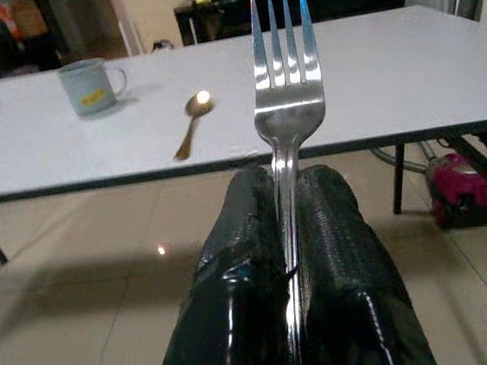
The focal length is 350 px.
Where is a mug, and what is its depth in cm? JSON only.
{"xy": [85, 80], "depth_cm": 61.3}
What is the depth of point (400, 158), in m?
1.200
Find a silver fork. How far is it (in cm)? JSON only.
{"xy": [290, 109], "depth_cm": 12.1}
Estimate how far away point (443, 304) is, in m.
0.938
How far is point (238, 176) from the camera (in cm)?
10.0
